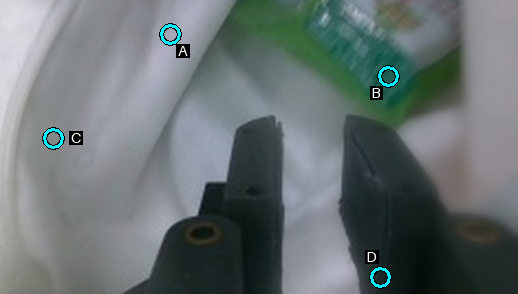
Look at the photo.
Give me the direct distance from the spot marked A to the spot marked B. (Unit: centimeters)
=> 8.8 cm
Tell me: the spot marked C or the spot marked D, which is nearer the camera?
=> The spot marked D
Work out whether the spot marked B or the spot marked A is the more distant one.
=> The spot marked A
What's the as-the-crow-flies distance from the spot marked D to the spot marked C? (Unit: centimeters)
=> 15.7 cm
